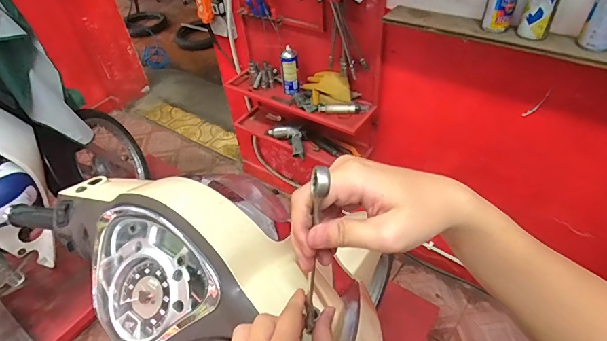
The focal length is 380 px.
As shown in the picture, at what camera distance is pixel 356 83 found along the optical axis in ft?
4.30

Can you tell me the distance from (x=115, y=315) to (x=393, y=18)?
3.018 ft

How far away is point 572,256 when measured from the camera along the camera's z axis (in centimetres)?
122.6

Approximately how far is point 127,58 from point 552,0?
2429mm

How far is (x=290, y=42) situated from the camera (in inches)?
53.84

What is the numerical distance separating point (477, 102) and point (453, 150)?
0.737 ft

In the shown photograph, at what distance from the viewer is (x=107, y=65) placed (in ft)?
7.98

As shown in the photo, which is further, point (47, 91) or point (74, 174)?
point (74, 174)

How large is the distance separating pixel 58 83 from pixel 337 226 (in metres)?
1.31

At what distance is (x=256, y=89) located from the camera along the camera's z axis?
1466 mm

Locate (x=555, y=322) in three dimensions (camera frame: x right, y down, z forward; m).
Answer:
(0.214, 0.129, 0.323)

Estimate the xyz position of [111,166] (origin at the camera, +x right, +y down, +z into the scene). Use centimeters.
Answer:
(-85.9, -2.0, 169.0)

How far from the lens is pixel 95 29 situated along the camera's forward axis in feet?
7.51

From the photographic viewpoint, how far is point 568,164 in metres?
1.08

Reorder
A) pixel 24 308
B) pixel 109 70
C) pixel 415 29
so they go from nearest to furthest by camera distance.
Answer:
1. pixel 415 29
2. pixel 24 308
3. pixel 109 70

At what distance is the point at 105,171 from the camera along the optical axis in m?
1.68

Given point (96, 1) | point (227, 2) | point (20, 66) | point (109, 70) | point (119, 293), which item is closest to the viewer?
point (119, 293)

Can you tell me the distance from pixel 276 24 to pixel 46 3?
5.071 feet

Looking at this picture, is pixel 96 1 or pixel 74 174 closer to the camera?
pixel 74 174

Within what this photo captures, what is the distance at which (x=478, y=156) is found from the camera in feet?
4.14

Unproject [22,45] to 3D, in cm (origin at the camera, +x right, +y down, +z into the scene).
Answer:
(-80.9, -36.0, 108.9)

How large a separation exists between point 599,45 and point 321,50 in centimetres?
78.3

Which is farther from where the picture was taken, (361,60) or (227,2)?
(227,2)
